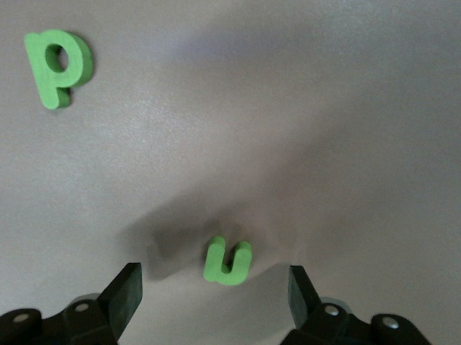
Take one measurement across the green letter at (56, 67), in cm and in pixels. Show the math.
Physical size ~ 2.6 cm
Edge pixels: (33, 74), (91, 57)
Size in the image = sqrt((91 - 33)**2 + (74 - 57)**2) = 60 px
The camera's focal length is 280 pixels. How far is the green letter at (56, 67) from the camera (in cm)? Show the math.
Distance = focal length * physical size / size in the image = 280 * 2.6 / 60 = 12.1 cm
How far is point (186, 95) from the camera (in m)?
0.131
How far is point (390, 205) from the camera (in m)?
0.144
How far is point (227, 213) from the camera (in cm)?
14.8
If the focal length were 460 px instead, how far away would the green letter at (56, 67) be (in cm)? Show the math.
Distance = focal length * physical size / size in the image = 460 * 2.6 / 60 = 19.9 cm
